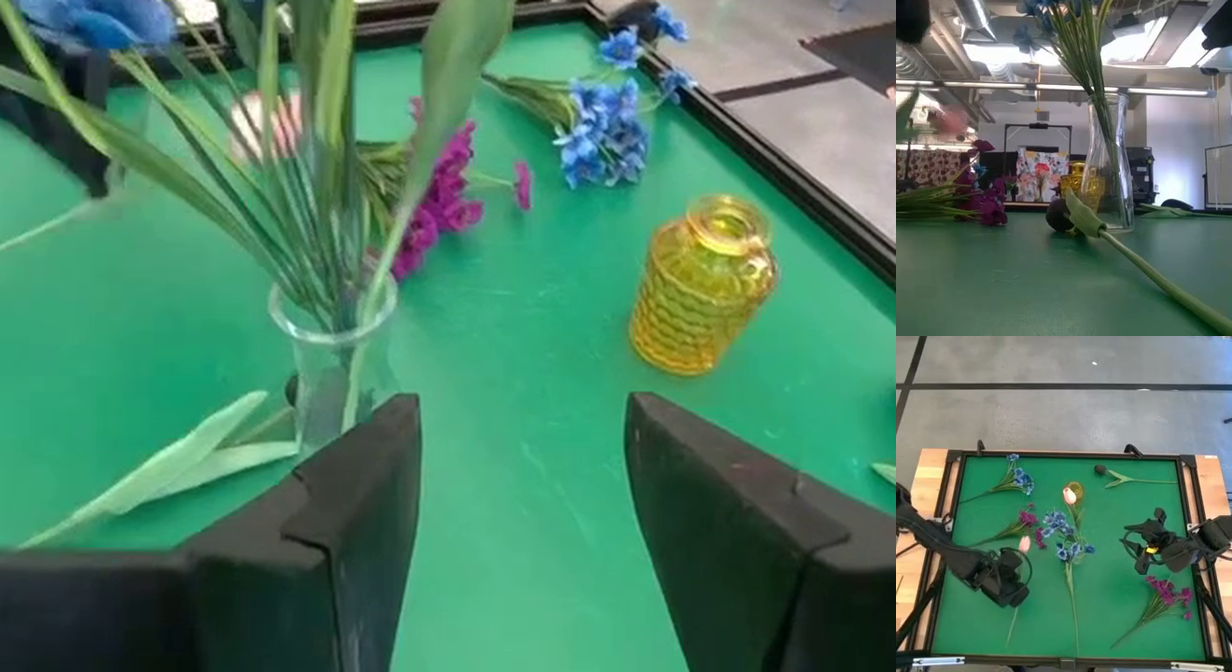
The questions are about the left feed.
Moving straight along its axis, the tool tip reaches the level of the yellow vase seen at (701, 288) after 0.229 meters.
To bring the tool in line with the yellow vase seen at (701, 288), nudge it right.
